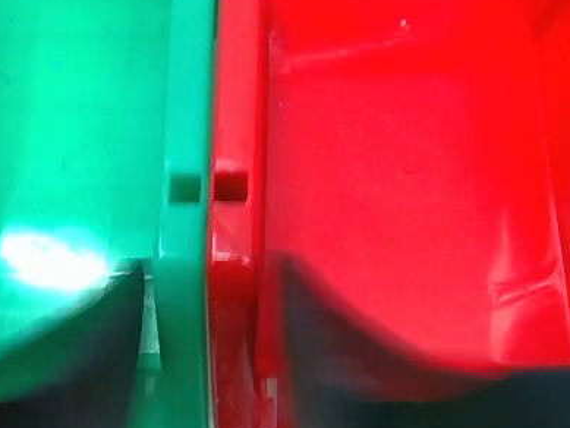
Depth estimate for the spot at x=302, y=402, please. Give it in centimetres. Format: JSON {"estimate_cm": 9.7}
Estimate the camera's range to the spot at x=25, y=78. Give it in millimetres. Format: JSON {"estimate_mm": 211}
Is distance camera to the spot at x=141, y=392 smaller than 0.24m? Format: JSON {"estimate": true}
